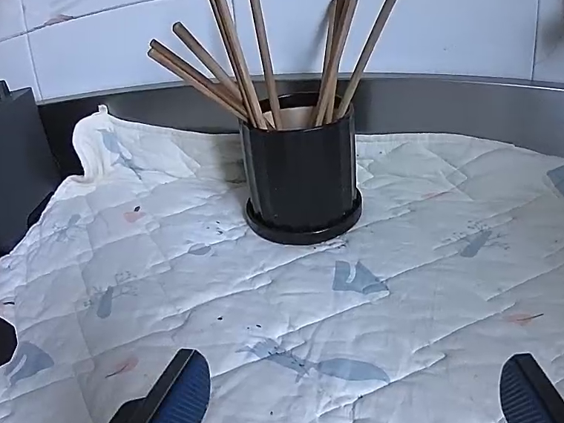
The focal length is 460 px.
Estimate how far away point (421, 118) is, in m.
0.470
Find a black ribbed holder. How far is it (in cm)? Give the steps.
Position in the image: (302, 176)
Endpoints: (248, 182), (355, 173)
Size in the image = √((355 - 248)² + (182 - 173)²) = 107 px
True size ≈ 9.7 cm
Depth = focal length · true size / size in the image = 460 · 9.7 / 107 = 41.7 cm
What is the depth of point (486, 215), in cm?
43.3
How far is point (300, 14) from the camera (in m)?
0.447
